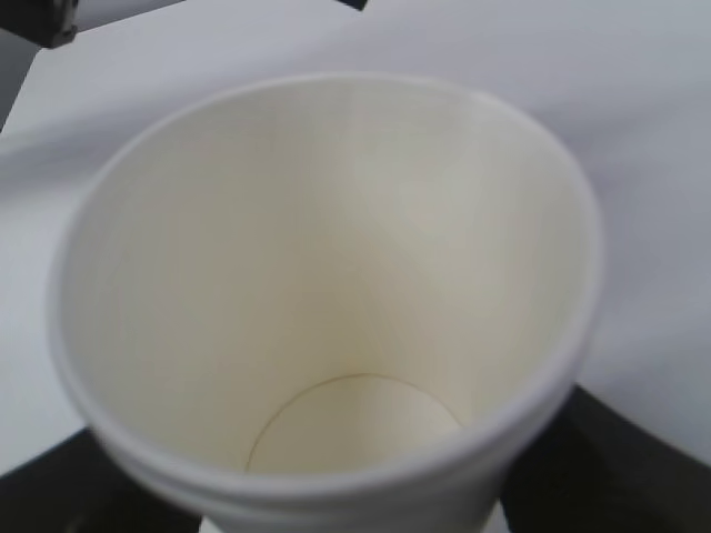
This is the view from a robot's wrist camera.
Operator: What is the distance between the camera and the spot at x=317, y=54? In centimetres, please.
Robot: 45.3
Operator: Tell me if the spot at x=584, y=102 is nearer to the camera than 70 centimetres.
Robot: Yes.
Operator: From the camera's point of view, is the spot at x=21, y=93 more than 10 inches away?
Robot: Yes.
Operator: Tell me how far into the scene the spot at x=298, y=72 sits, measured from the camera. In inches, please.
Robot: 17.3
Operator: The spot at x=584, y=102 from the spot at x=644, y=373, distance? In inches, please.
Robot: 7.3
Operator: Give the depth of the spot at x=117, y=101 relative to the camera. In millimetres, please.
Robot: 465
